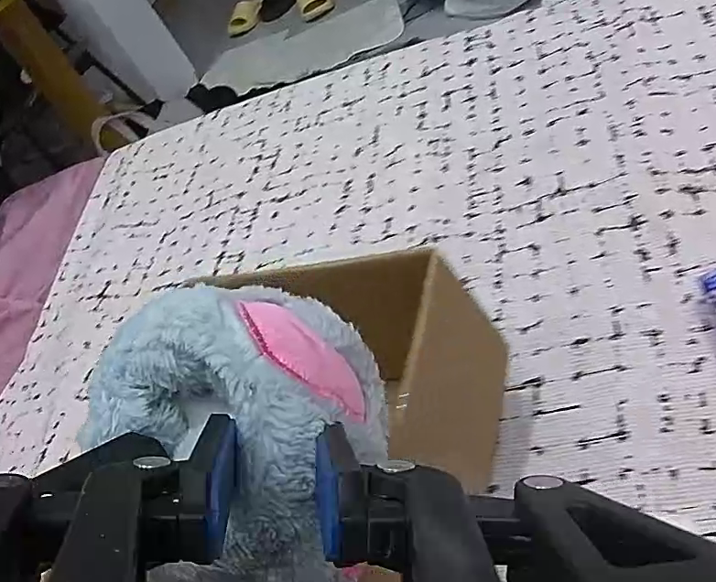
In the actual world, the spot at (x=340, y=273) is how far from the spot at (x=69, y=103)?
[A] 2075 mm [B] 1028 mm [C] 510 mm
B
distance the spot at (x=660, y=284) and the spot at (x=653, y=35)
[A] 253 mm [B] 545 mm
A
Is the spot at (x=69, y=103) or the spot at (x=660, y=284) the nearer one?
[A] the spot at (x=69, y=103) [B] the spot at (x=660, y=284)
B
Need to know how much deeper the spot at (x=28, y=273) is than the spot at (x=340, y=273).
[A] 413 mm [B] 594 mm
A
